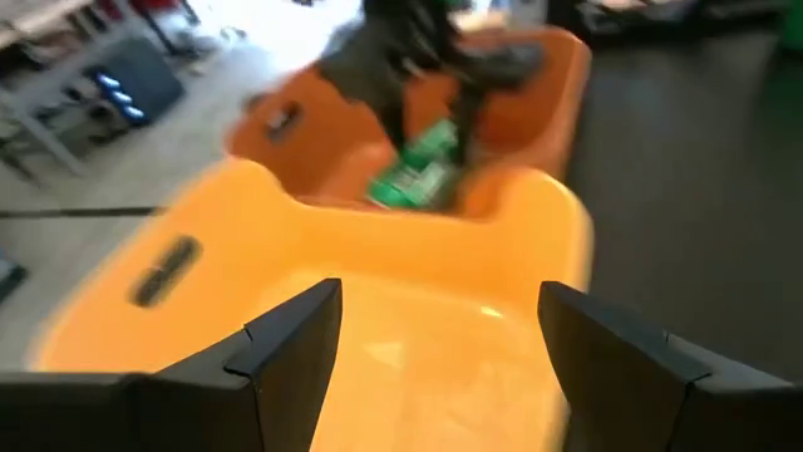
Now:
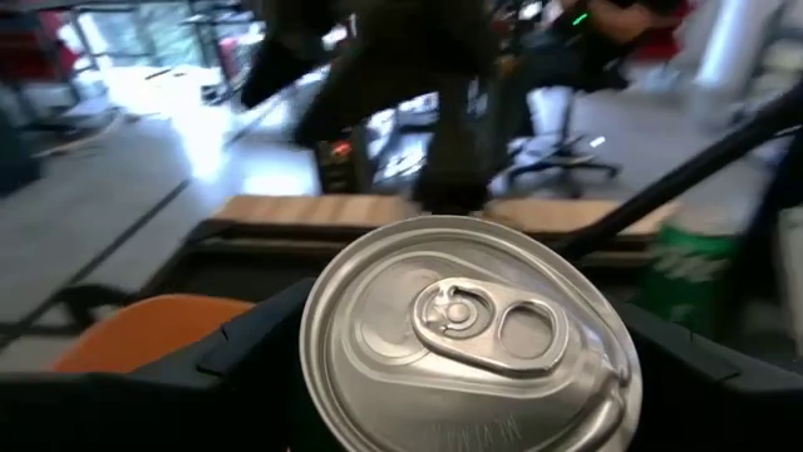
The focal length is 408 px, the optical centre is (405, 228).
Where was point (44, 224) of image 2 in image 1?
[197, 131]
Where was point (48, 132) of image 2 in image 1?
[181, 55]
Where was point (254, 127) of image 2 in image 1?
[350, 18]
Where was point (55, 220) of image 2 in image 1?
[204, 127]
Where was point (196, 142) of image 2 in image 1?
[300, 42]
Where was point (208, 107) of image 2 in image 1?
[302, 7]
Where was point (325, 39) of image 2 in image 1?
out of view
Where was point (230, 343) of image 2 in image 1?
on the gripper
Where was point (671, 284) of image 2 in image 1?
out of view
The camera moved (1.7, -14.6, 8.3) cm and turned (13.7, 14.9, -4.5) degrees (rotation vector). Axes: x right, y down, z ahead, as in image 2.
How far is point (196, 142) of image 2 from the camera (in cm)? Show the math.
In image 1: (300, 42)
Lens distortion: small
Corrected for the turn = (300, 42) rotated by (-13.7, -14.9, 4.5) degrees = (202, 126)
Shift in y = 126 - 142 = -16 px
Pixels from centre = 126 - 228 = -102 px
Depth = (focal length * move down - pixels from centre * move ahead) / shift = (408 * (-14.6) - (-102) * 8.3) / (-16) = (-5956.8 - (-846.6)) / (-16) = -5110.2 / (-16) = 319.4 cm
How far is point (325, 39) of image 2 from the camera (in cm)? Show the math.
In image 1: out of view, so can't triangulate
Estimated depth ~ 26.4 cm
